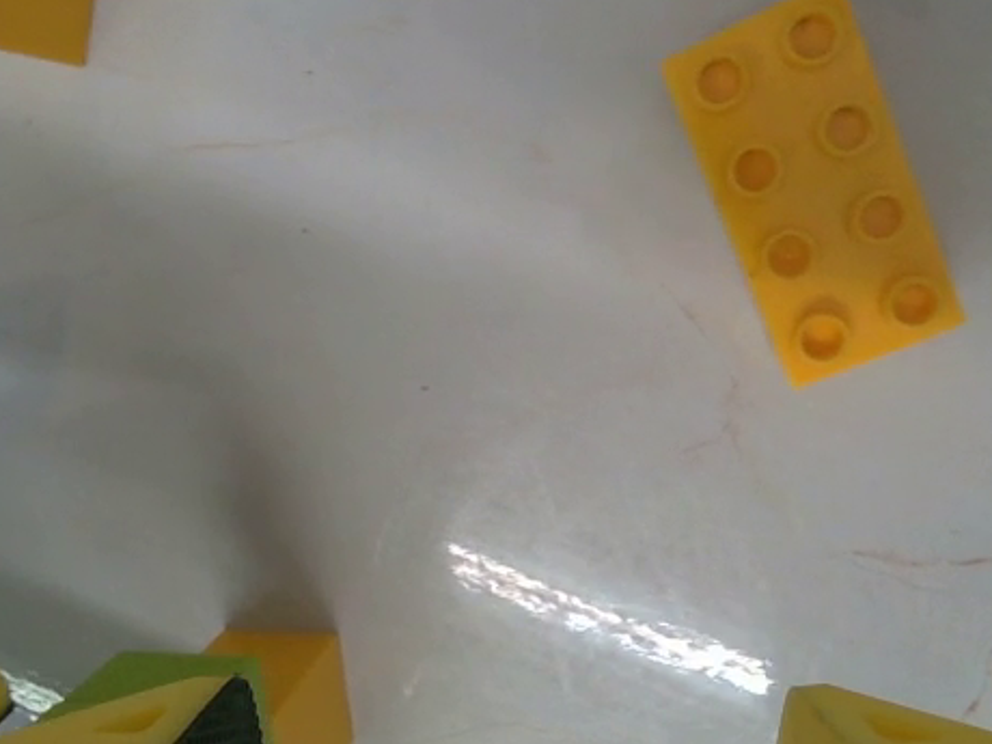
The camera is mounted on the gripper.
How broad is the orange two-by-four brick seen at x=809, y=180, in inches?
1.2 inches

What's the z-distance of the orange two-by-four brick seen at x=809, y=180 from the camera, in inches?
5.8 inches

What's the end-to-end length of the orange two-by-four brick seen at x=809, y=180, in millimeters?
62 millimeters

